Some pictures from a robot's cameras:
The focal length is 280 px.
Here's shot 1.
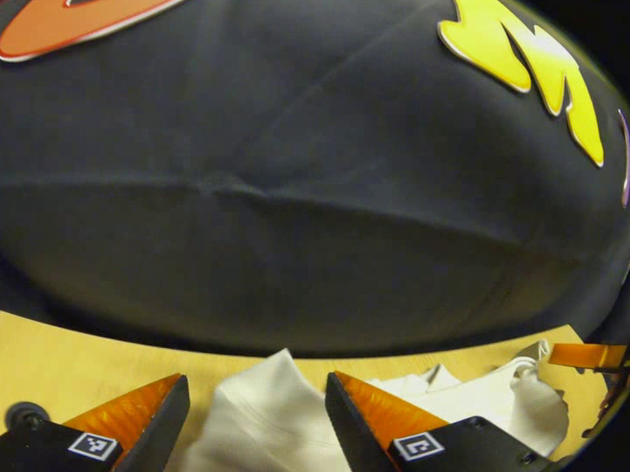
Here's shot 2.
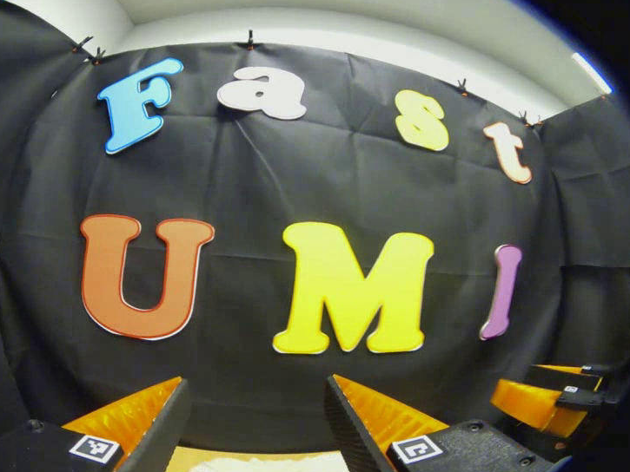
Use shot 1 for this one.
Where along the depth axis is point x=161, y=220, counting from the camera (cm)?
18.4 cm or so.
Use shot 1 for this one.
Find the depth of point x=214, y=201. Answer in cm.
I'd estimate 18.7 cm.
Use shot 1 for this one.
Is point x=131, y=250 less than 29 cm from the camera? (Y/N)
Y
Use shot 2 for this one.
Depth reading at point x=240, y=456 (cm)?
Point x=240, y=456 sits about 42.7 cm away.
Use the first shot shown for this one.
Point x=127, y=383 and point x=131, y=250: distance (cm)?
Estimated: 12.8 cm.
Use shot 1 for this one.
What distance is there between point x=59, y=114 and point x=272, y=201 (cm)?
About 19.4 cm, straight-line.
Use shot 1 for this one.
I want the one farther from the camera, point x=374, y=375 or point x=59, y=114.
Looks like point x=374, y=375.
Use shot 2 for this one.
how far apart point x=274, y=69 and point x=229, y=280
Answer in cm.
That's roughly 59.8 cm.
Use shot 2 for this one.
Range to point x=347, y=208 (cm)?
The depth is 56.4 cm.
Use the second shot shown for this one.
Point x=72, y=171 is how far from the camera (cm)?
44.6 cm.
